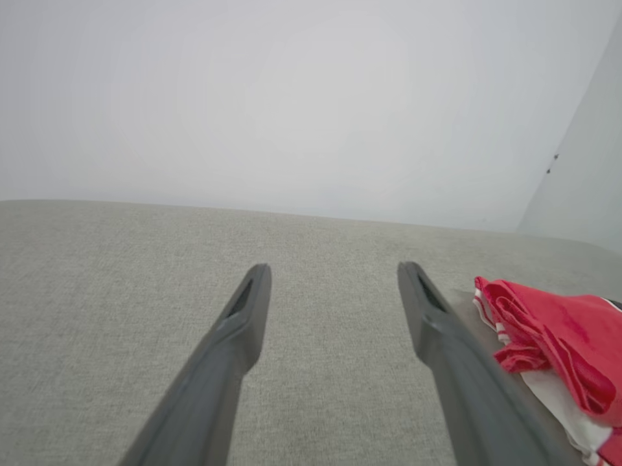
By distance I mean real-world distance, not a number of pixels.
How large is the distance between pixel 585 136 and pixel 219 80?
788mm

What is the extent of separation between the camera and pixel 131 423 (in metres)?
0.195

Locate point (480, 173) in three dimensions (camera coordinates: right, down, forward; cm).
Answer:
(37.5, -13.3, 67.6)

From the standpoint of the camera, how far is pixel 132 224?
1.279 ft

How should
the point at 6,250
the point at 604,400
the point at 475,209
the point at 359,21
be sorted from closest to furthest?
the point at 604,400
the point at 6,250
the point at 359,21
the point at 475,209

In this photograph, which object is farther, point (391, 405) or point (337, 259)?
point (337, 259)

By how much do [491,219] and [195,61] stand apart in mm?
701

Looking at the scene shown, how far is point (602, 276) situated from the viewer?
1.401 ft

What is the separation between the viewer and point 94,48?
0.476 metres

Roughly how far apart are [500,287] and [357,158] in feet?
1.344

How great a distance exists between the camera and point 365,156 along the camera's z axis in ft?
2.037

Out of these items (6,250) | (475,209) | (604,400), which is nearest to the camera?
(604,400)

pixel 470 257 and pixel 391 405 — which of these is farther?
pixel 470 257

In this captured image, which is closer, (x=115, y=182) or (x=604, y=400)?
(x=604, y=400)

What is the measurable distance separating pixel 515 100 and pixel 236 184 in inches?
22.87

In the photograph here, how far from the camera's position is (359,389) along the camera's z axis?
227 mm

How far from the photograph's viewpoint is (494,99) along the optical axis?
1.962 ft

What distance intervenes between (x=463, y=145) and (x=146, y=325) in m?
0.638

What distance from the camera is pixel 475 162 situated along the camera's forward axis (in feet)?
2.165

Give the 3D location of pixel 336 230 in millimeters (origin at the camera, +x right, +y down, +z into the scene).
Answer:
(35, -3, 433)

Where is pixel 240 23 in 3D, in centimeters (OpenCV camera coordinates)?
(-10.7, -31.9, 48.1)

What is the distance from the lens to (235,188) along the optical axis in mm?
616

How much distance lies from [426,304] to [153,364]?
0.704 ft
